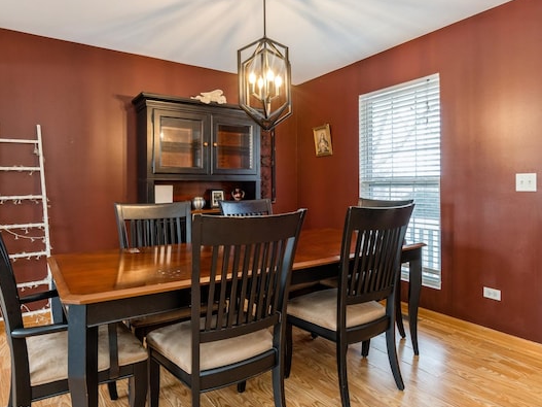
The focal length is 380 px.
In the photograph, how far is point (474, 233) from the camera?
2826 mm

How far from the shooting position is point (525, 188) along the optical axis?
2.51 m

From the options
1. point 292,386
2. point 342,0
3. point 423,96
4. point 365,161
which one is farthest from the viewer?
point 365,161

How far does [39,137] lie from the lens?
3.12 m

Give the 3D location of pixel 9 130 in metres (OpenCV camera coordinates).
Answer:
(-2.09, -0.58, 3.06)

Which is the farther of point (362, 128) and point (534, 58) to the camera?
point (362, 128)

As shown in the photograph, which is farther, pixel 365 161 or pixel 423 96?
pixel 365 161

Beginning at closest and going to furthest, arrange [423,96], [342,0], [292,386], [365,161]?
[292,386] < [342,0] < [423,96] < [365,161]

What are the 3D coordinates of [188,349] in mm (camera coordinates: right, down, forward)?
(-320, 569, 1493)

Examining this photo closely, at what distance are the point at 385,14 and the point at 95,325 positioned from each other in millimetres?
2716

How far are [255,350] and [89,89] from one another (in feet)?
9.32

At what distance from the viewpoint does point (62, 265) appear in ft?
5.82

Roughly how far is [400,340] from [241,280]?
1693 mm

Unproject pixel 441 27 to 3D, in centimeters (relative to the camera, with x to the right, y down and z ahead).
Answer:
(136, -140, 297)

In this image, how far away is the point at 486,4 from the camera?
261 centimetres

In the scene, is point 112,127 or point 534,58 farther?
point 112,127

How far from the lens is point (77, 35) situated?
123 inches

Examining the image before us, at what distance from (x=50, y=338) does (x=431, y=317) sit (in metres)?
2.71

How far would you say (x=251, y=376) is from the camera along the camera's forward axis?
1547 millimetres

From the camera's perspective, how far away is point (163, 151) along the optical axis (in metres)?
3.38

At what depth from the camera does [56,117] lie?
322 centimetres

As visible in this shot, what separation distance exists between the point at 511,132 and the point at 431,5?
1.05m

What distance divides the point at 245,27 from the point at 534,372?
120 inches
